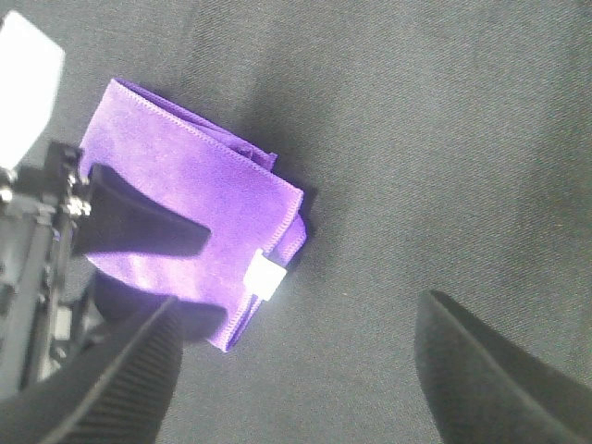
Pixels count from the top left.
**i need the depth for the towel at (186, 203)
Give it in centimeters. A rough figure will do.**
34 cm

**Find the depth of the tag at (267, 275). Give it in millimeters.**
332 mm

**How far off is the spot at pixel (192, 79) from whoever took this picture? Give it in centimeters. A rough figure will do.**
36 cm

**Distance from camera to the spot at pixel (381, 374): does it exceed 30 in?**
no

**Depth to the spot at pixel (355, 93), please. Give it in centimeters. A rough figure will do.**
33 cm

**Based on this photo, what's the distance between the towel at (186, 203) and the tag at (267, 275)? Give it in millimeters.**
80 mm

